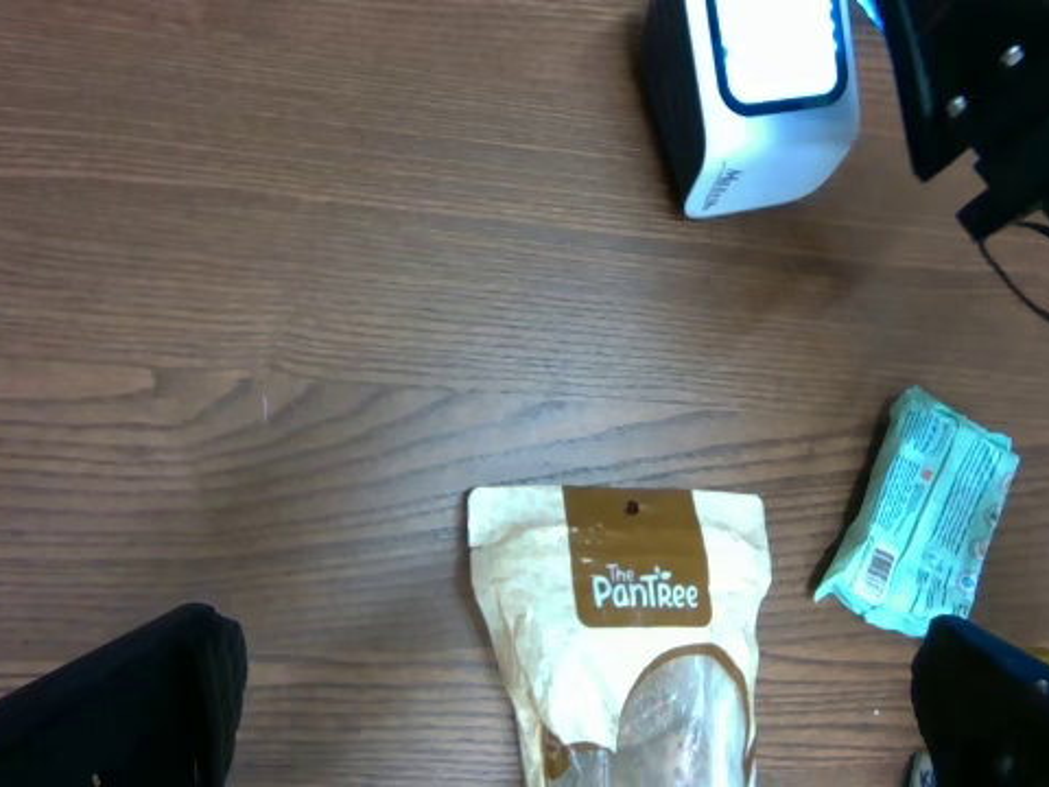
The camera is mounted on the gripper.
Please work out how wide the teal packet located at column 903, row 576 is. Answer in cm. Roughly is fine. 7 cm
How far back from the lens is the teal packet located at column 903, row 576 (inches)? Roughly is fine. 14 in
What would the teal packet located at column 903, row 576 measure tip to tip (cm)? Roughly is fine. 12 cm
